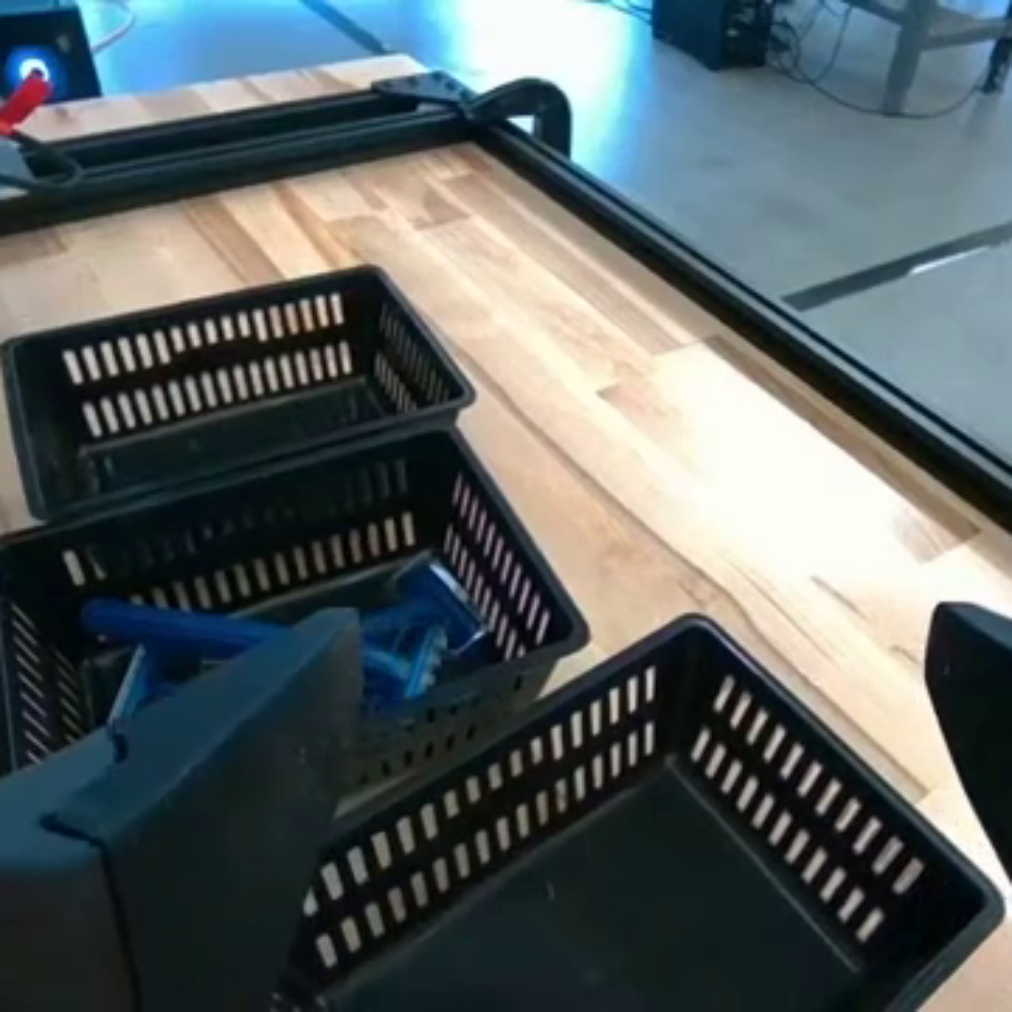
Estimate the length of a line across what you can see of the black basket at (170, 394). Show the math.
Actual size ≈ 15.5 cm
Edges: (11, 433), (434, 339)
Size in the image = √((434 − 11)² + (433 − 339)²) = 433 px
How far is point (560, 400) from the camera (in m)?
0.436
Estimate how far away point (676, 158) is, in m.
2.719
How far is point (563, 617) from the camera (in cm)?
27.2
